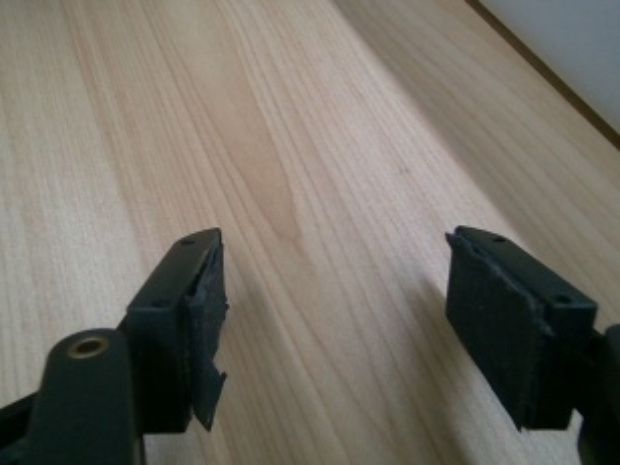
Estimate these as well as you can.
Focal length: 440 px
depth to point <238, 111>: 5.4 in.
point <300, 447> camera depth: 3.7 in.
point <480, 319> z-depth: 3.2 in.
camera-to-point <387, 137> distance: 5.2 in.
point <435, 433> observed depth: 3.8 in.
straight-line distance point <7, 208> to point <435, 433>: 5.0 in.
